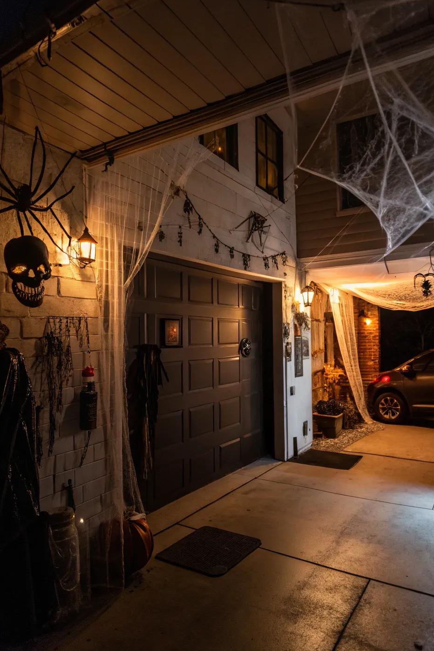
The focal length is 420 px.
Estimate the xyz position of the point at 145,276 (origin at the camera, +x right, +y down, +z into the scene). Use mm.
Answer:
(-749, -519, 4402)

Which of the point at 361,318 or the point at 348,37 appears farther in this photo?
the point at 361,318

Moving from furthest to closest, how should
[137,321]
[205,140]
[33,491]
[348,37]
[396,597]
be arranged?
[205,140] → [137,321] → [396,597] → [33,491] → [348,37]

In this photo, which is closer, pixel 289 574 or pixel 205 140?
pixel 289 574

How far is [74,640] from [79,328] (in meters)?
2.06

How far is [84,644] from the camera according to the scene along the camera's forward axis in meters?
2.64

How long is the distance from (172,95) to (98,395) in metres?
2.25

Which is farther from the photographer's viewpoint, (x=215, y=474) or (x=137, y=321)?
(x=215, y=474)

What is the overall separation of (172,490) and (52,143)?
3.73 metres

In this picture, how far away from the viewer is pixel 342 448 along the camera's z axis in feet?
24.0

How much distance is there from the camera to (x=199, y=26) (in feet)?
6.53

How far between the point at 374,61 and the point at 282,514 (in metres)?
4.17

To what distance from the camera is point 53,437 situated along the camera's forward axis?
3063 millimetres

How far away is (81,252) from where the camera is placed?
3.23 meters

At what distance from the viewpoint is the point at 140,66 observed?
2.29 m

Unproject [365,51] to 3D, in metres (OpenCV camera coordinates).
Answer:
(0.74, -1.37, 2.07)

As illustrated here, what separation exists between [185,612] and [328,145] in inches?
208

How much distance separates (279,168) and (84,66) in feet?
18.1

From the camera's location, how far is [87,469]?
11.0 feet

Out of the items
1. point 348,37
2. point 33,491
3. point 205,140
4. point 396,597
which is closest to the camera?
point 348,37

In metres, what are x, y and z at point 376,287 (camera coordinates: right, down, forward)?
(3.32, -0.80, 8.75)

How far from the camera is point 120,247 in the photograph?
3.50 m

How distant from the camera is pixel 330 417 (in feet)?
26.3
